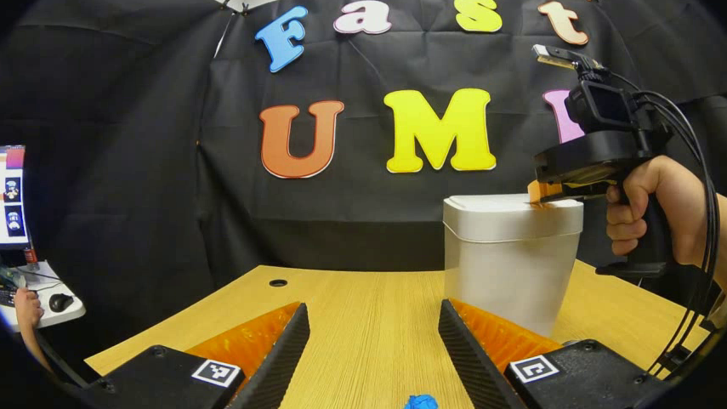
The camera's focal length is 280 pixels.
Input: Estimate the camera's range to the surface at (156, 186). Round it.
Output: approx. 0.68 meters
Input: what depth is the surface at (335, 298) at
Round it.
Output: approx. 0.58 meters
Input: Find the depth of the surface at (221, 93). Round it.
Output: approx. 0.82 meters
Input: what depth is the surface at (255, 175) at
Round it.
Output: approx. 0.83 meters
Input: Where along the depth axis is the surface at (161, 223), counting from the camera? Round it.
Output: approx. 0.70 meters
